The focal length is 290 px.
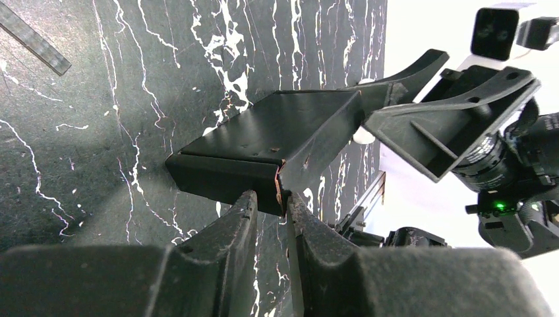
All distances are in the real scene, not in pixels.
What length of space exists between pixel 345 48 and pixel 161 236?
352 mm

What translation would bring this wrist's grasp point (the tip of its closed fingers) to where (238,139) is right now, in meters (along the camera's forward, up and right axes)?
(0.027, 0.031, -0.019)

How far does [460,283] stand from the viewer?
1.20 inches

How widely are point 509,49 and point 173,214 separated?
0.974 ft

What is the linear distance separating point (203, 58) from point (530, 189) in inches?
12.97

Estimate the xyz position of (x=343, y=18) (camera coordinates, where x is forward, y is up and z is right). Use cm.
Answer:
(38.5, 19.4, 9.4)

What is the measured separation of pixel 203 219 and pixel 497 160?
0.904 ft

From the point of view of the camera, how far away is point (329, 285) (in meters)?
0.042

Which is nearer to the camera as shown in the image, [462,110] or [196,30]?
[196,30]

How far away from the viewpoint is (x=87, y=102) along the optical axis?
0.433 ft

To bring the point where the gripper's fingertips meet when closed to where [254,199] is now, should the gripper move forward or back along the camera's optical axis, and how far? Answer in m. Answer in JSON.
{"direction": "back", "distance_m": 0.021}

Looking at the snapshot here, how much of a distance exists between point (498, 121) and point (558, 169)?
105 millimetres

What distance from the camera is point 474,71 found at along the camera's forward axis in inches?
9.63

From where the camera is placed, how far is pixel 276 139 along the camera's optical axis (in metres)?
0.165

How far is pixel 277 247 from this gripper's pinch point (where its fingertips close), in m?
0.174

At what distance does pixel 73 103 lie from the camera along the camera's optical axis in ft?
0.417

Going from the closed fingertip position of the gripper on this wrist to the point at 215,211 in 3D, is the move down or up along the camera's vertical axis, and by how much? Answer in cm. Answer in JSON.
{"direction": "down", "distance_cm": 2.0}

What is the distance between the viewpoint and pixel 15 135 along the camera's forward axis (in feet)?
0.366

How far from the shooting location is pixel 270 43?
0.820 ft

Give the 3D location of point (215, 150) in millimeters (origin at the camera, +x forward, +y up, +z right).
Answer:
(169, 7, -35)

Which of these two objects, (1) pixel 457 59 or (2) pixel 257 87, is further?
(1) pixel 457 59

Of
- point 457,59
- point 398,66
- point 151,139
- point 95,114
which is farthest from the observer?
point 398,66

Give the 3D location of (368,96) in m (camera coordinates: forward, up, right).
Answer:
(0.255, 0.058, 0.084)

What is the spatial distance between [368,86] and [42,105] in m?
0.231

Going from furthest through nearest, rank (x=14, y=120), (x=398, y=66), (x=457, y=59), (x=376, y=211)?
(x=376, y=211), (x=398, y=66), (x=457, y=59), (x=14, y=120)

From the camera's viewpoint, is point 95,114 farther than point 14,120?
Yes

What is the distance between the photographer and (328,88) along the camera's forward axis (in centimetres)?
36.9
